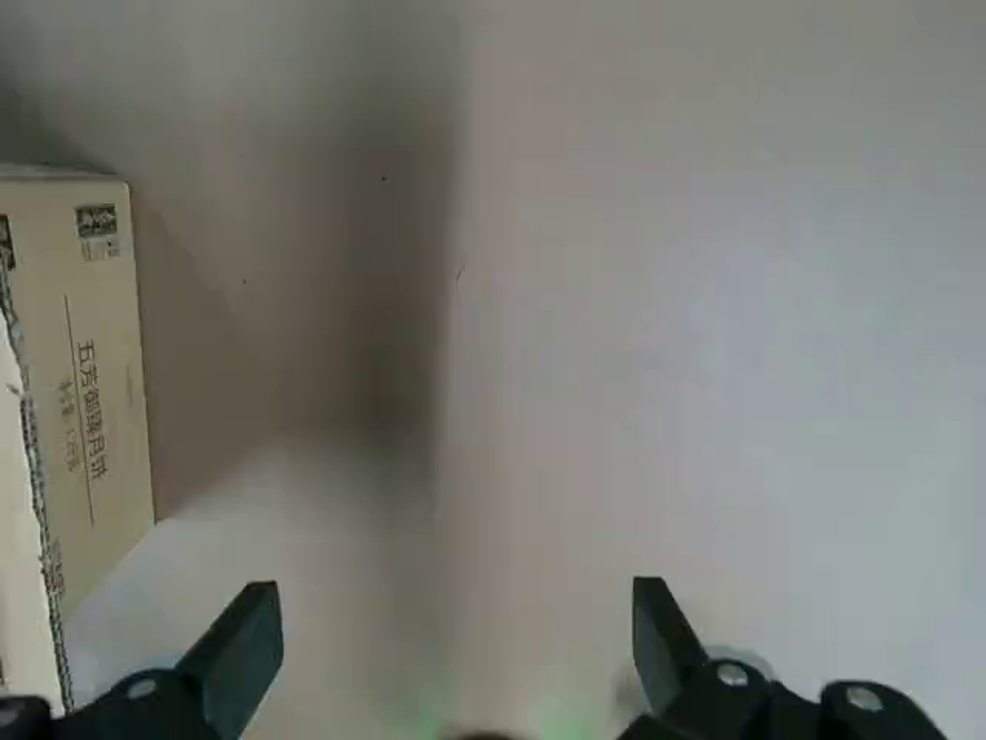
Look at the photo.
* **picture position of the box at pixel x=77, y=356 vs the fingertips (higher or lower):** higher
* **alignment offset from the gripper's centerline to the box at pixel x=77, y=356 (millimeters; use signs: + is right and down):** [-309, -32]
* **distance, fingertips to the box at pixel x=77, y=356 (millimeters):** 430
